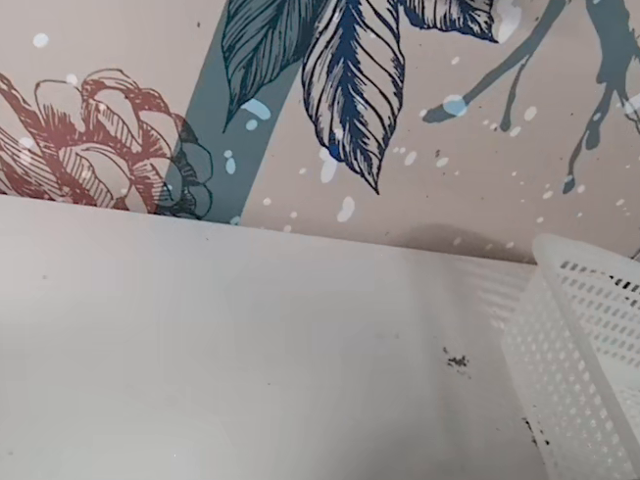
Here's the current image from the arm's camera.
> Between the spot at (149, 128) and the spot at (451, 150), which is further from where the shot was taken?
The spot at (451, 150)
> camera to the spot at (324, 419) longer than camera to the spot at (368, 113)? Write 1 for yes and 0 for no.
0
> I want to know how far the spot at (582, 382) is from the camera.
611 mm
